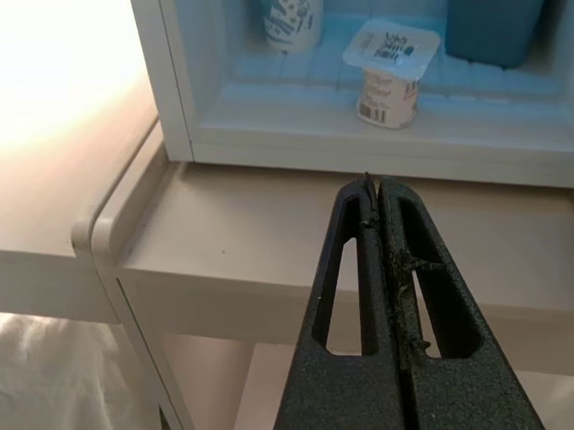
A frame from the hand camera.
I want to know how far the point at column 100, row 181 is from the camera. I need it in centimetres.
43.8 centimetres.
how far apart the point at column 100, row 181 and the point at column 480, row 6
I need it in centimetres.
About 35.7 centimetres, straight-line.
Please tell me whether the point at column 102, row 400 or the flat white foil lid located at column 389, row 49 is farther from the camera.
The point at column 102, row 400 is further away.
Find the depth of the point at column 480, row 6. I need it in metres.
About 0.456 metres from the camera.
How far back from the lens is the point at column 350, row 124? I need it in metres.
It's 0.431 metres away.
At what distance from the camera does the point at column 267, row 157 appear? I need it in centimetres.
Approximately 44.9 centimetres.
